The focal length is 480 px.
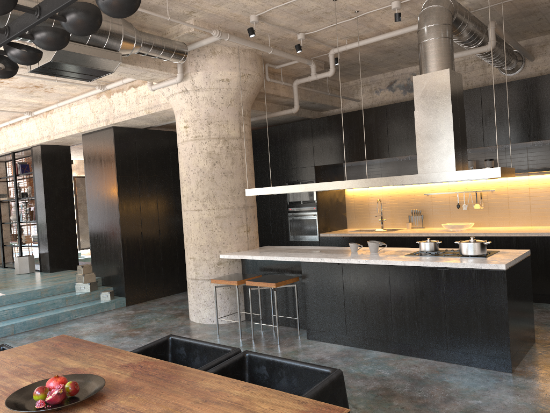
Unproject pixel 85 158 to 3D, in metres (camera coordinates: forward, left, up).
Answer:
(8.52, 3.38, 0.85)

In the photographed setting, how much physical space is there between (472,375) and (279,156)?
5.73m

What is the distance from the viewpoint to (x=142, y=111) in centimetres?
718

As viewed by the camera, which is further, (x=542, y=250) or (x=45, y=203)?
(x=45, y=203)

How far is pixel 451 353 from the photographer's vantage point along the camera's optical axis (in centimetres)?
444

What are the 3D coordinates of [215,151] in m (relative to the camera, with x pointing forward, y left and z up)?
(6.41, 0.80, 0.73)

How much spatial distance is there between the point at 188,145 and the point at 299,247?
6.78 feet

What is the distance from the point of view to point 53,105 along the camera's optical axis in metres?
8.61

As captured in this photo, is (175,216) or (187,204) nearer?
(187,204)

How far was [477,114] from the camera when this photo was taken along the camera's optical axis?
22.2ft

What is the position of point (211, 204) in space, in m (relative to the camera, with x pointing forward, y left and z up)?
(6.42, 0.86, 0.03)

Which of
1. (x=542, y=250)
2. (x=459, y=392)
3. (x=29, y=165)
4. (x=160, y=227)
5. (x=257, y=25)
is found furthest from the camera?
(x=29, y=165)

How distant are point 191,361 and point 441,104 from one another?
3320 millimetres

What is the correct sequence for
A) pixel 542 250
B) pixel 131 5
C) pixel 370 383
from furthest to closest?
pixel 542 250, pixel 370 383, pixel 131 5

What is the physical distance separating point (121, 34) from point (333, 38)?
307cm

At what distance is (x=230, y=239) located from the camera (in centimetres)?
646

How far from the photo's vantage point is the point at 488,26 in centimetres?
547

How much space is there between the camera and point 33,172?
9733mm

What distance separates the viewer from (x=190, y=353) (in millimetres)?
3194

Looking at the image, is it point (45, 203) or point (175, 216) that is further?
point (45, 203)

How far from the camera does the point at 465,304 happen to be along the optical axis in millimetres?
4321

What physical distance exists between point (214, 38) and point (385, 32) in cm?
241

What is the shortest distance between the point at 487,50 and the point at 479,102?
1.38 m
